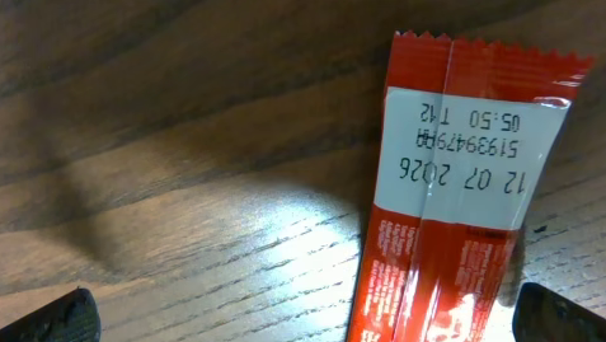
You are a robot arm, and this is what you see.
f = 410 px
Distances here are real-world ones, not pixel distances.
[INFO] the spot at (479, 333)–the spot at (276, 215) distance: 5.3 centimetres
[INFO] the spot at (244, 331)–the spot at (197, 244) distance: 2.9 centimetres
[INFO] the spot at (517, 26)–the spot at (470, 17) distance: 0.9 centimetres
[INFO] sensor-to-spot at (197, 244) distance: 10.3 centimetres
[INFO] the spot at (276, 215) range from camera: 9.8 centimetres
